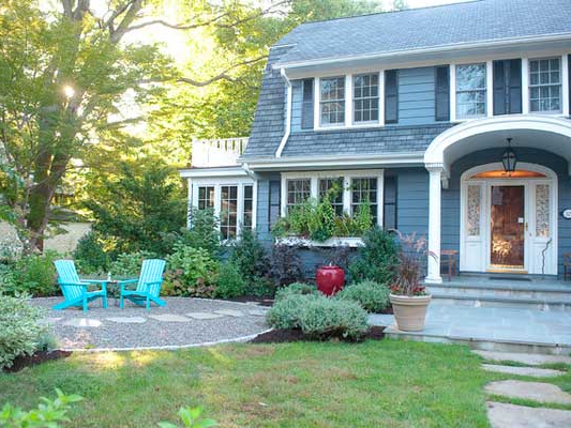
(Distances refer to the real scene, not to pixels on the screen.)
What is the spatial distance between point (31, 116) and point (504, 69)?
10.7m

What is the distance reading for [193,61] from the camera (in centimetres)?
2144

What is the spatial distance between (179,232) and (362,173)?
516cm

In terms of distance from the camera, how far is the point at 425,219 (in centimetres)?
1044

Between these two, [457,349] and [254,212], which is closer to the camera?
[457,349]

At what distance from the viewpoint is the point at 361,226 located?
1064cm

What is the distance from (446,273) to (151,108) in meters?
13.4

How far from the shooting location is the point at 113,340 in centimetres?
598

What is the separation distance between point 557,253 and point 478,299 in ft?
8.19

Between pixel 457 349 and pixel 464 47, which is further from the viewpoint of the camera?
pixel 464 47

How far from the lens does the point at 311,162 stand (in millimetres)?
10939

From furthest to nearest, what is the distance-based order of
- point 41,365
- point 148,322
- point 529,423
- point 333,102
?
point 333,102, point 148,322, point 41,365, point 529,423

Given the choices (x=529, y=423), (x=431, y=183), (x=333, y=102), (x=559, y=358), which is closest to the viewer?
(x=529, y=423)

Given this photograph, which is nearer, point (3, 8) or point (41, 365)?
point (41, 365)

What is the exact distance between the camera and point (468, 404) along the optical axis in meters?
3.82

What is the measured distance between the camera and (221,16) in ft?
62.1

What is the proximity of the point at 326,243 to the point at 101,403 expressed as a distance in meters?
7.54

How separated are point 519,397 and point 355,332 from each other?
7.35 ft

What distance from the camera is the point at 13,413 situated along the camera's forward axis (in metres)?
1.56

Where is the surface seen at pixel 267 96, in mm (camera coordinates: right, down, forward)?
(-469, -3018, 12928)

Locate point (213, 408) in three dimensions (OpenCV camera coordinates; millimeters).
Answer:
(-523, 1416, 3658)

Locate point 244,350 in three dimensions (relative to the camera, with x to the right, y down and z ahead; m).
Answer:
(-0.45, 1.50, 5.51)

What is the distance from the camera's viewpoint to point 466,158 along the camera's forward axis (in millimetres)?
10872
